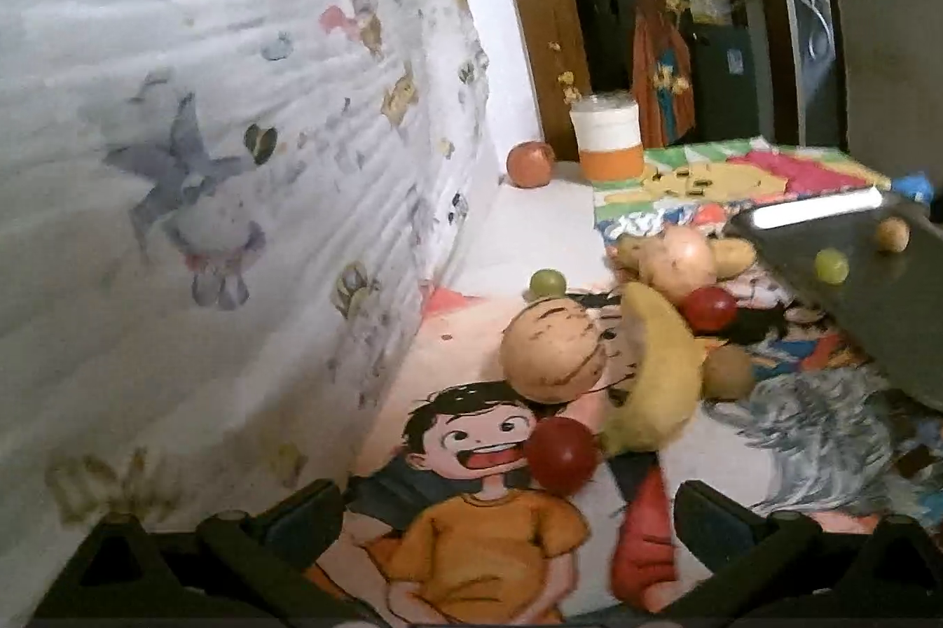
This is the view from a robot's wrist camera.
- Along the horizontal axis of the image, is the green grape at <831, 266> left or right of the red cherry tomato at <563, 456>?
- right
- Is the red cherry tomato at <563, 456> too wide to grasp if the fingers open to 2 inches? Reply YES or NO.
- NO
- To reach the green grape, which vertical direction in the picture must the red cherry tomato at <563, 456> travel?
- up
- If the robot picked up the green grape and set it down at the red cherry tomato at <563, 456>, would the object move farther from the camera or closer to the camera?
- closer
